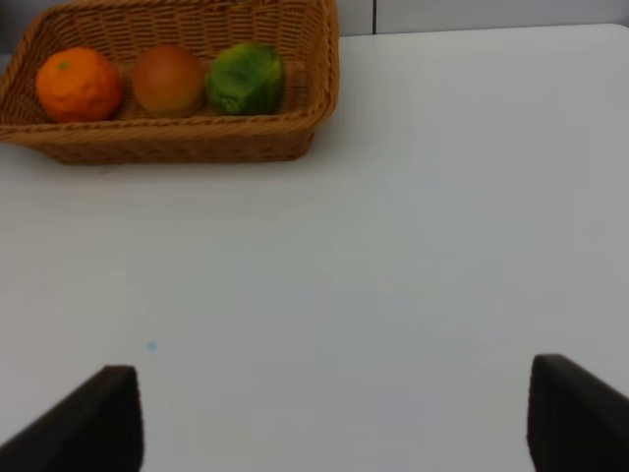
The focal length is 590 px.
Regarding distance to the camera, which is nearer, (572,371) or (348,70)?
(572,371)

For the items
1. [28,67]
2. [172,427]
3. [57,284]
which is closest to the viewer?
[172,427]

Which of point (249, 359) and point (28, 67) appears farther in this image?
point (28, 67)

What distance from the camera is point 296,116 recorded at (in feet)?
1.50

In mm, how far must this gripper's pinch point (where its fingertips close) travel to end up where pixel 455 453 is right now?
263

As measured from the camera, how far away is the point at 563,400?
103mm

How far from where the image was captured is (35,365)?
0.41 m

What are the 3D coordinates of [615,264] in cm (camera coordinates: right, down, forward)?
(21.7, 1.7, 42.7)

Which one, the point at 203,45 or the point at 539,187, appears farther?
the point at 203,45

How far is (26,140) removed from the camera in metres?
0.47

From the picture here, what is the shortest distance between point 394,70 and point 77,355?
1.281ft

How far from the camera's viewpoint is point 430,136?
0.53 meters

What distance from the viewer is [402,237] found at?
0.46 meters

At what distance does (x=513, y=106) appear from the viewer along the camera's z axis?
1.778ft

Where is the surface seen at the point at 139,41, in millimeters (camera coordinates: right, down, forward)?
(-171, -196, 591)

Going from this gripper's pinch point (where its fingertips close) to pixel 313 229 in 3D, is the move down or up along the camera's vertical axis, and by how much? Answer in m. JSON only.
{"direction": "up", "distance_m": 0.039}

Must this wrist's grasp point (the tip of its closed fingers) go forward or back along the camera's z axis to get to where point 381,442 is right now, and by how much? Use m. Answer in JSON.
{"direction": "forward", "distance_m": 0.240}

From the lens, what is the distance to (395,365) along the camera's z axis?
39.0cm

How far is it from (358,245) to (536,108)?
222 mm

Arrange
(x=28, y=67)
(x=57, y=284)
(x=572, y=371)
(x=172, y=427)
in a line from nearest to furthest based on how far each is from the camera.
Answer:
(x=572, y=371) < (x=172, y=427) < (x=57, y=284) < (x=28, y=67)

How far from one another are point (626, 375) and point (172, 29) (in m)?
0.49

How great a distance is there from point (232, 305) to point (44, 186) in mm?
221

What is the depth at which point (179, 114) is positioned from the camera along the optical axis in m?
0.53

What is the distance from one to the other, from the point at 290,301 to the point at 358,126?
0.641ft

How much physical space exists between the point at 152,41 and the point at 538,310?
17.14 inches

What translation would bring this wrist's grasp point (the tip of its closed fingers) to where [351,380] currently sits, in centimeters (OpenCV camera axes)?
(2.1, 6.0, 26.7)

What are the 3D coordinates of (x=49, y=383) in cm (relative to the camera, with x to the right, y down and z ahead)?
(-17.7, 9.6, 40.4)
